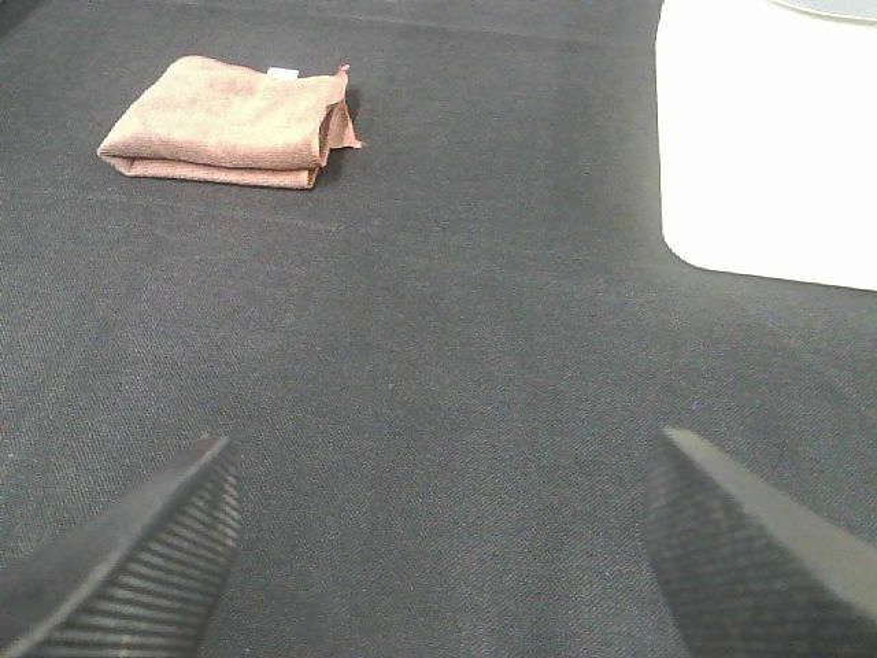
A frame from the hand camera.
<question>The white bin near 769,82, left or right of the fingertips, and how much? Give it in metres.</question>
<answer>0.171 m to the right</answer>
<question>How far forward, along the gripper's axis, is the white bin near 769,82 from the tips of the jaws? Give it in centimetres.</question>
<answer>26.0 cm</answer>
